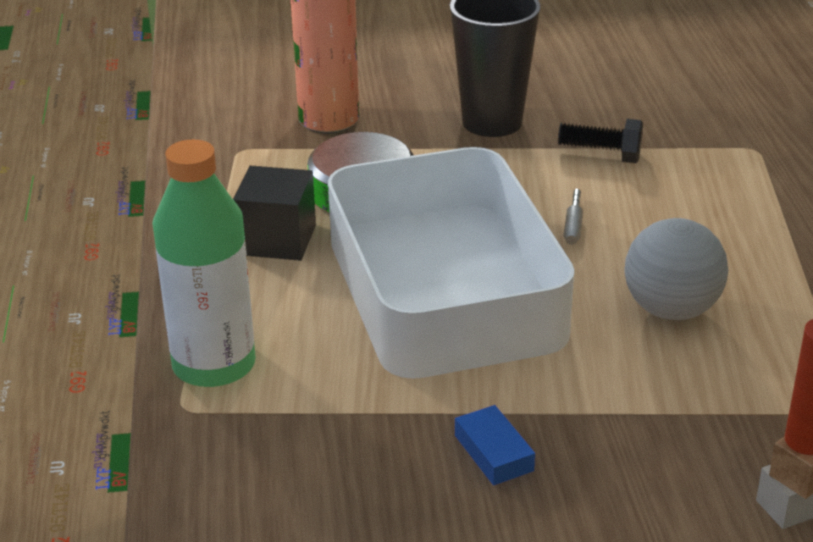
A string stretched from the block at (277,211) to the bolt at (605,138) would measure 12 inches.
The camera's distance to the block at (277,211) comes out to 42 inches.
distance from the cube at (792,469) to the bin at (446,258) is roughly 13 inches
